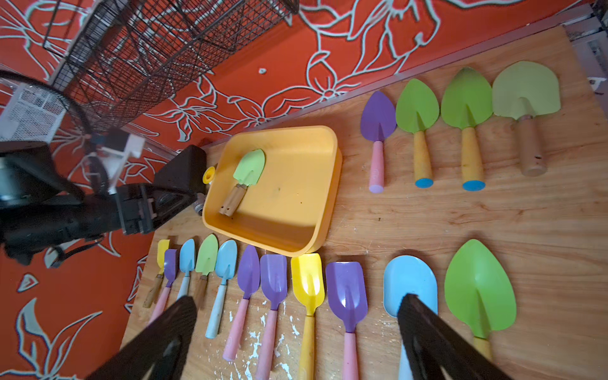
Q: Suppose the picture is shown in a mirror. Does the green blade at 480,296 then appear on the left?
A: yes
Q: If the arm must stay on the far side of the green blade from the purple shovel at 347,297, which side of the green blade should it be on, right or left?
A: right
